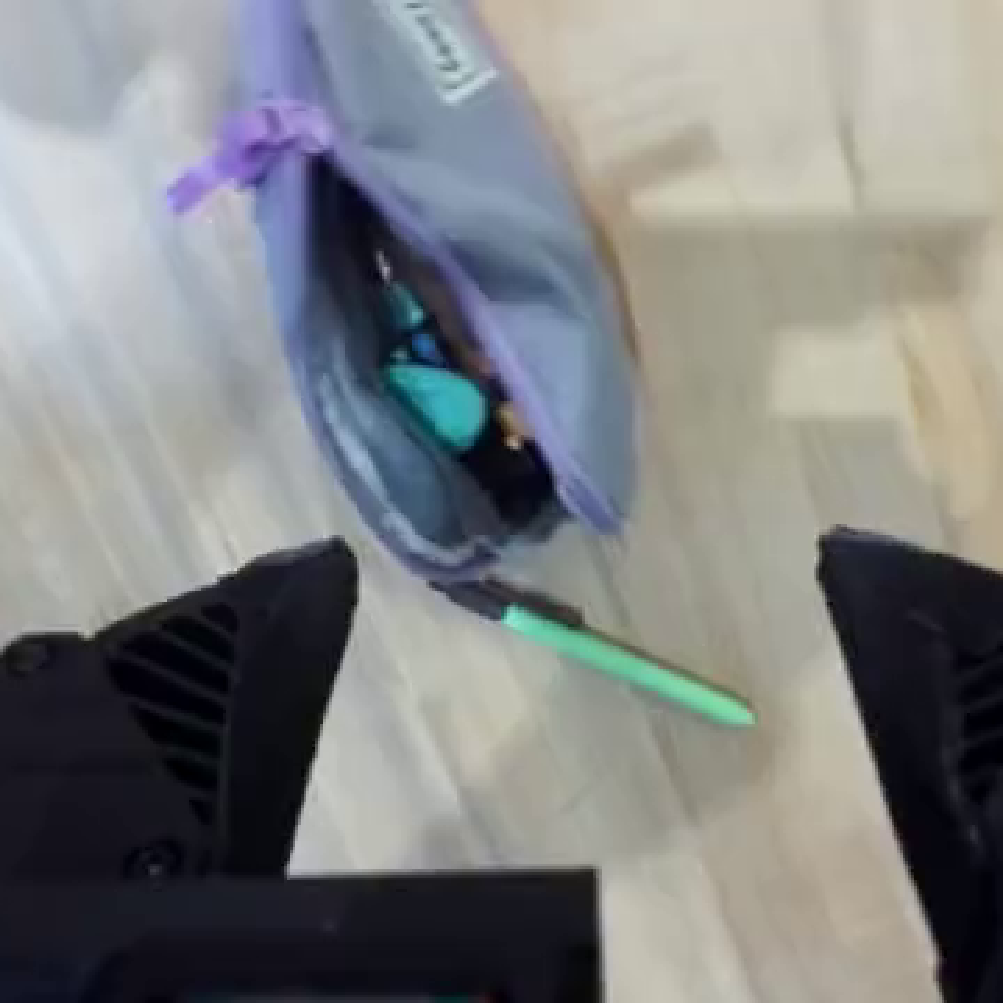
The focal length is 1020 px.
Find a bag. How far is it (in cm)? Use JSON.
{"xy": [416, 123], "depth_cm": 29.4}
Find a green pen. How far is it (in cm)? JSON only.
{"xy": [553, 625], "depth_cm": 41.2}
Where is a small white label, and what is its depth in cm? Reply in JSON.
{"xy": [461, 71], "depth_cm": 30.7}
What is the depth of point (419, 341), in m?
0.359
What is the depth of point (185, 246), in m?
0.377
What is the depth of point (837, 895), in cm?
45.4
